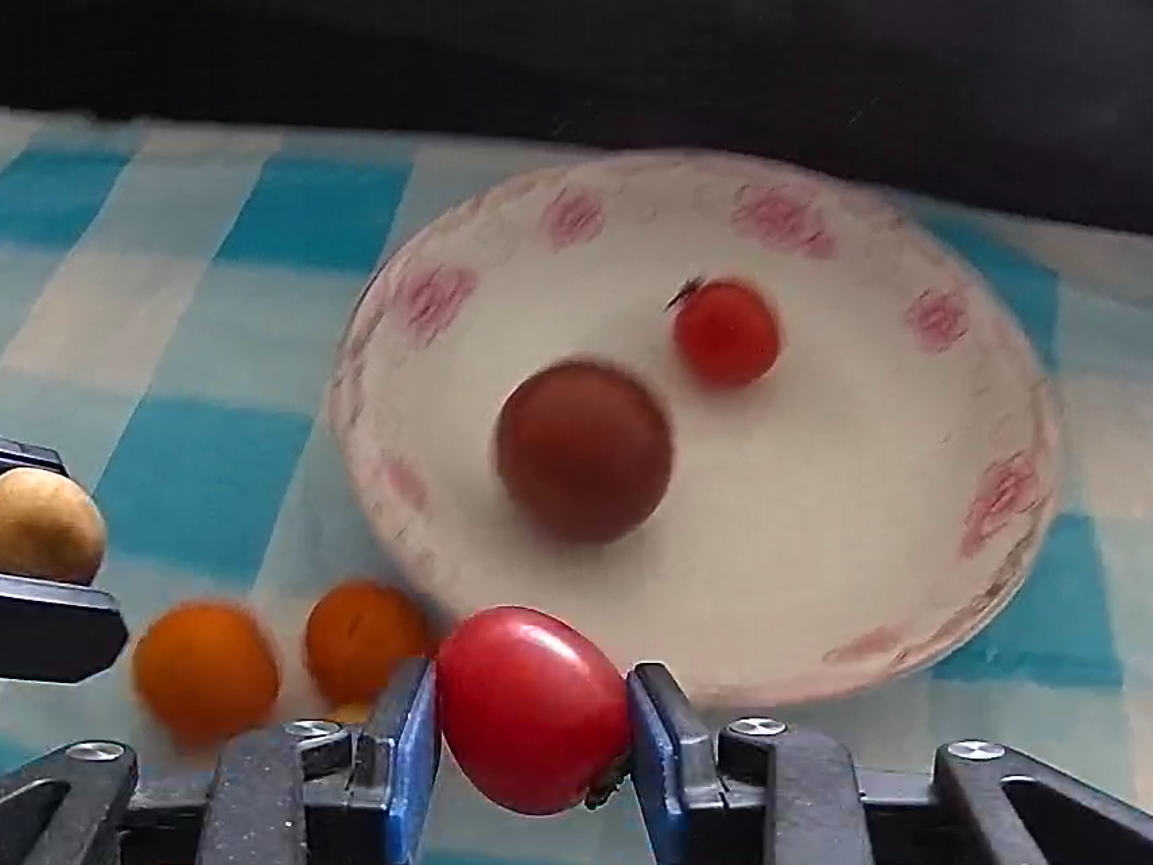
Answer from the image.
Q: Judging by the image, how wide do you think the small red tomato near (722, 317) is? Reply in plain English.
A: To fit around the small red tomato near (722, 317), the fingers should spread 29 millimeters.
